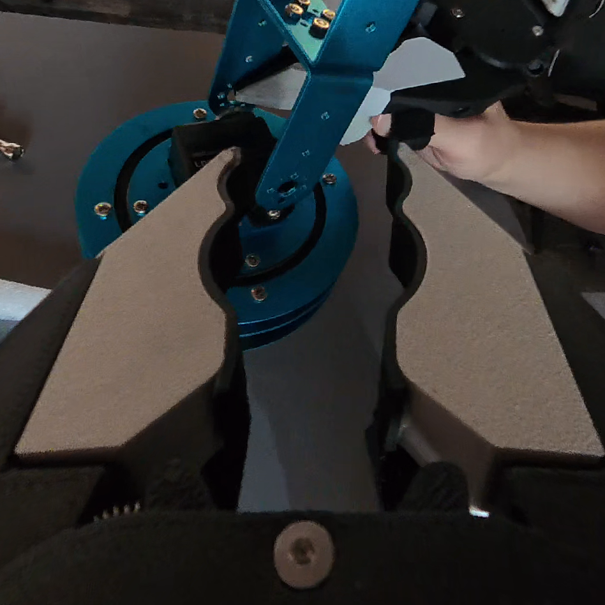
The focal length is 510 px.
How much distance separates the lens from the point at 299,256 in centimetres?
22.1

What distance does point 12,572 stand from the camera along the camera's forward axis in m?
0.057

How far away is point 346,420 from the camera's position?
10.51 inches

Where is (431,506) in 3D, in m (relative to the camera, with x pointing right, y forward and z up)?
(0.014, 0.062, -0.021)

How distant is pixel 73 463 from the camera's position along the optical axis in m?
0.069

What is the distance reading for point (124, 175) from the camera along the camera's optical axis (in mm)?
215

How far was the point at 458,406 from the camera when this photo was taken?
7.1 cm

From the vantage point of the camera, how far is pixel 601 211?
1.203 ft

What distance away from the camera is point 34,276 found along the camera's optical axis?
265 millimetres

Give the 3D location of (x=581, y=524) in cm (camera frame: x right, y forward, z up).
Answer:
(3.0, 6.1, -2.3)

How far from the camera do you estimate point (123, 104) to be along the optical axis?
330mm
